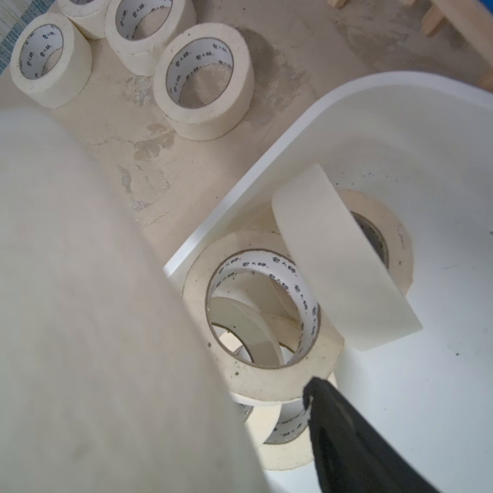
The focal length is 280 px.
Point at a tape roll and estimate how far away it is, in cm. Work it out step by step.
Location: (52, 54)
Edges: (21, 91), (80, 32)
Size in the image = √((80 - 21)² + (91 - 32)²) = 83 px
Real size ≈ 11.7 cm
Distance = focal length × real size / size in the image = 280 × 11.7 / 83 = 39.5 cm
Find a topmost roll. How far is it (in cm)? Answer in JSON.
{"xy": [137, 52], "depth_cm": 35.2}
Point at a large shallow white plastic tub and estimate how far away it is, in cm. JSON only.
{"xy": [488, 394], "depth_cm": 22.5}
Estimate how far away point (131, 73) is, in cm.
38.7
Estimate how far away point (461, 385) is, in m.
0.231
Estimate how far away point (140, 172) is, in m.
0.359
